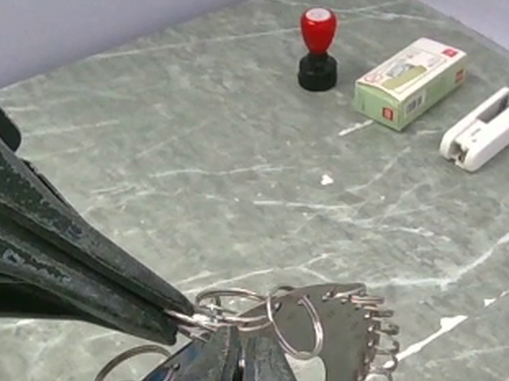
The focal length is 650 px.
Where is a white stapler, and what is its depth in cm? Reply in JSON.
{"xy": [501, 118], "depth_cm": 58.4}
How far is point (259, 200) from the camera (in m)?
0.57
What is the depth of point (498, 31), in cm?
72.0
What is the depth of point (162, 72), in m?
0.70
